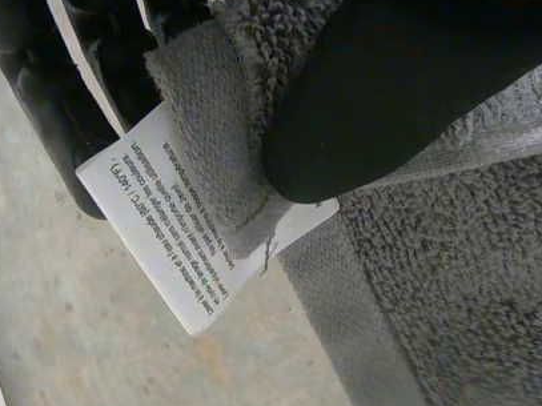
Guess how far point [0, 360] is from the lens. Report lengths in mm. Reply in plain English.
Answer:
The distance between the lens and point [0, 360] is 568 millimeters.
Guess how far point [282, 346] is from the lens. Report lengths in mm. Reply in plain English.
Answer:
The distance between the lens and point [282, 346] is 519 millimeters.
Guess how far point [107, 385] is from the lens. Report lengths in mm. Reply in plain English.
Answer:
The distance between the lens and point [107, 385] is 539 millimeters.
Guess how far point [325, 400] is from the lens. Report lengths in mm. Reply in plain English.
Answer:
The distance between the lens and point [325, 400] is 505 millimeters.
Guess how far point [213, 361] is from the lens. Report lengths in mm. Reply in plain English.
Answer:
The distance between the lens and point [213, 361] is 527 millimeters.
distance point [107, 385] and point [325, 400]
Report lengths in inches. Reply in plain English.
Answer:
distance from point [107, 385] to point [325, 400] is roughly 9.0 inches
